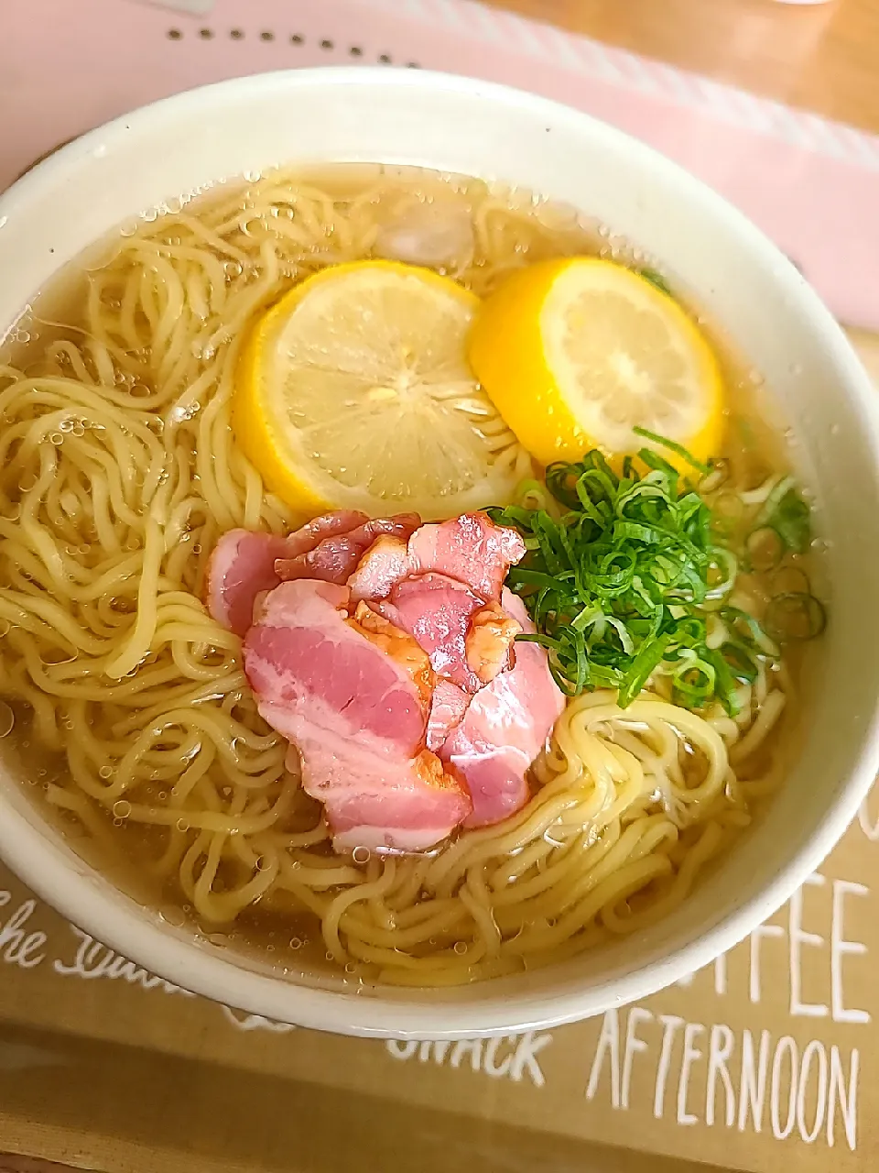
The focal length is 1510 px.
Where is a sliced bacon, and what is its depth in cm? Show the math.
Location: (352, 716)
Opposite edges: (279, 586), (425, 847)
Span in pixels = √((425 − 279)² + (847 − 586)²) = 299 px
Physical span ≈ 5.3 cm
Depth = focal length × physical span ÷ span in pixels = 1510 × 5.3 ÷ 299 = 26.8 cm
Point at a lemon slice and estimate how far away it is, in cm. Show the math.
Location: (373, 397)
Opposite edges: (260, 322), (511, 490)
Span in pixels = √((511 − 260)² + (490 − 322)²) = 302 px
Physical span ≈ 6.0 cm
Depth = focal length × physical span ÷ span in pixels = 1510 × 6.0 ÷ 302 = 30.0 cm
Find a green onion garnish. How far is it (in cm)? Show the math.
Location: (648, 581)
Opposite edges: (491, 510), (810, 637)
Span in pixels = √((810 − 491)² + (637 − 510)²) = 343 px
Physical span ≈ 6.5 cm
Depth = focal length × physical span ÷ span in pixels = 1510 × 6.5 ÷ 343 = 28.6 cm
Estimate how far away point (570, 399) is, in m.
0.295
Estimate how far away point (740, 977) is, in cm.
29.2
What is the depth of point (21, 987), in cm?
26.9
